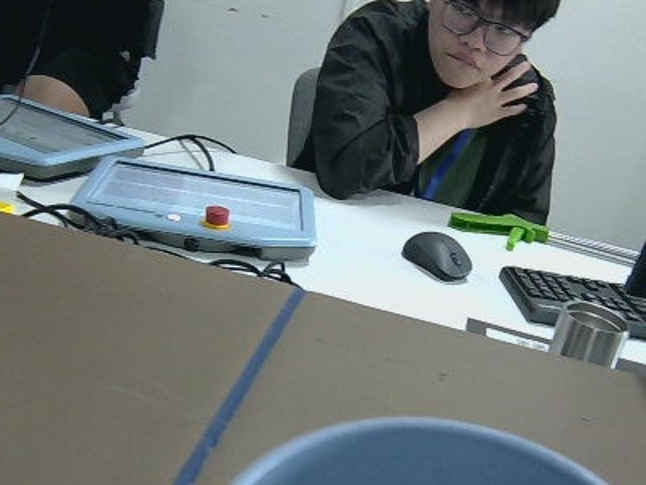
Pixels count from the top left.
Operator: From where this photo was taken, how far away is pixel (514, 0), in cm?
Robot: 110.0cm
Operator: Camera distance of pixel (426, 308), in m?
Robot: 0.861m
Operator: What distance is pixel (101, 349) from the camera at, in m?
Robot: 0.468m
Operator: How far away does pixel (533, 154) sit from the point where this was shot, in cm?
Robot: 132.4cm
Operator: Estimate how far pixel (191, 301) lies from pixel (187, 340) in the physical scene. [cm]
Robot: 5.7cm
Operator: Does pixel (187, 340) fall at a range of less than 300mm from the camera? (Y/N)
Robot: N
